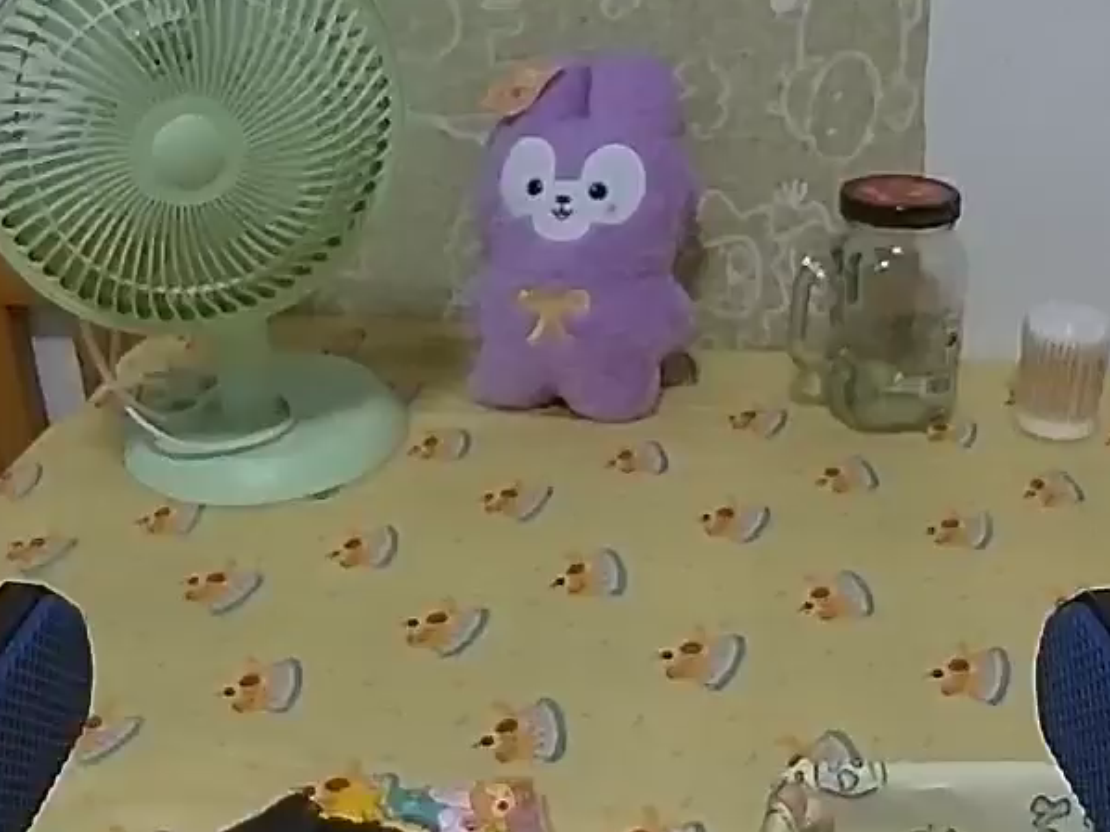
(1) Measure the width of the purple plush bunny located at column 585, row 199 from the image.
(A) 22 inches (B) 2 inches (C) 5 inches (D) 10 inches
Solution: C
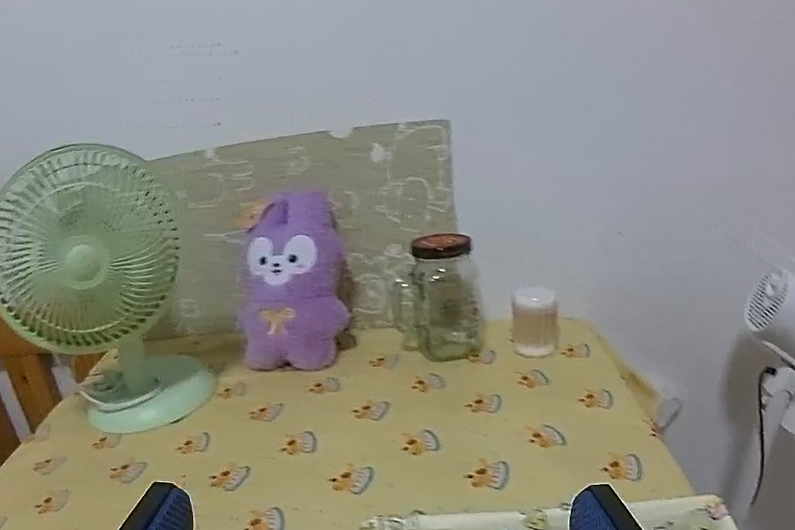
(2) Measure the width of the purple plush located at column 292, row 318 from the image.
(A) 5 inches (B) 17 inches (C) 9 inches (D) 33 inches
Solution: A
